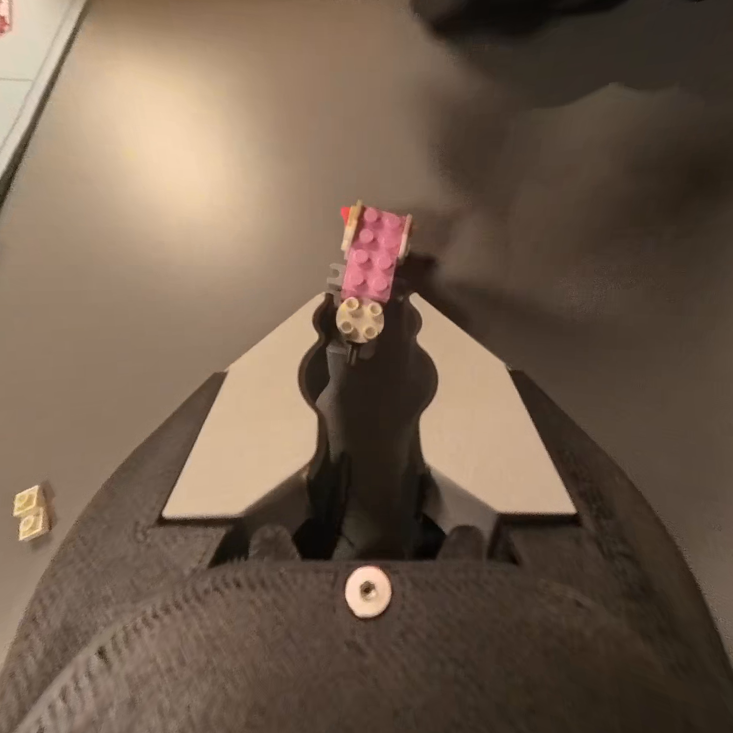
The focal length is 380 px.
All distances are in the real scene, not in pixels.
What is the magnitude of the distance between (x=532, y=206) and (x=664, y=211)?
5.6 cm

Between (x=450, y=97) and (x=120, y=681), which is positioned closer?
(x=120, y=681)

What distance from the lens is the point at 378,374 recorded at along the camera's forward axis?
5.83 inches

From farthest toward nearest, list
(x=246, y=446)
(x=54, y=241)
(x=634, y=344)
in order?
(x=54, y=241) → (x=634, y=344) → (x=246, y=446)

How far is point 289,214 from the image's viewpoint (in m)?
0.16

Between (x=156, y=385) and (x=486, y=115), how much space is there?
19.1cm

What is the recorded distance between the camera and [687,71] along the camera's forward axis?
167 mm

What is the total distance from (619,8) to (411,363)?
0.22 meters

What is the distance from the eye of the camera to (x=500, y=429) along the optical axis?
0.08m

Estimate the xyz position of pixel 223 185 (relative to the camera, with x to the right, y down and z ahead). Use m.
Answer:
(-0.066, -0.085, 0.169)

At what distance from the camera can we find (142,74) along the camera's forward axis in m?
0.18

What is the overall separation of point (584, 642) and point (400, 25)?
0.824 ft

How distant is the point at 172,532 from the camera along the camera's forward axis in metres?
0.06

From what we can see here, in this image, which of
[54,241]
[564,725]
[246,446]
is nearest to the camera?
[564,725]

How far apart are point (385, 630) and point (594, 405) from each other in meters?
0.12

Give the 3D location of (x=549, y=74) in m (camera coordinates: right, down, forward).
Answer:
(0.090, -0.143, 0.171)

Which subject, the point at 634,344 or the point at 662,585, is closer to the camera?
the point at 662,585

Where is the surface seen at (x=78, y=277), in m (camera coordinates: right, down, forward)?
(-0.126, -0.040, 0.164)

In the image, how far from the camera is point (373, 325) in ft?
0.41

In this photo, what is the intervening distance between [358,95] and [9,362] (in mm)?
195

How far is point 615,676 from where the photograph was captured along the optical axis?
46 mm

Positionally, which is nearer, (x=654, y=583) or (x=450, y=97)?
(x=654, y=583)

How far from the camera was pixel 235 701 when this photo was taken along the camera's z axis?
45 mm
